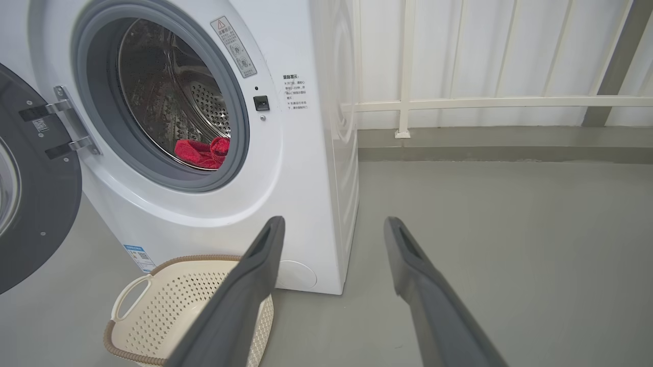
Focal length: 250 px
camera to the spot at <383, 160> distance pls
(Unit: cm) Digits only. 107.2
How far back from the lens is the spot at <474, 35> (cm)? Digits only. 87.3
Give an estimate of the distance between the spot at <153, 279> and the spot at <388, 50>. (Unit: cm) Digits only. 103.7
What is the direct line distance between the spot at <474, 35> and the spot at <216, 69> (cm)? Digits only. 95.3
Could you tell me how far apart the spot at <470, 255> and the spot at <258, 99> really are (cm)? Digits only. 60.4
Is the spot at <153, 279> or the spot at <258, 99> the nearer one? spot at <258, 99>
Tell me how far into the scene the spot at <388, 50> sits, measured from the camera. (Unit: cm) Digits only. 95.1
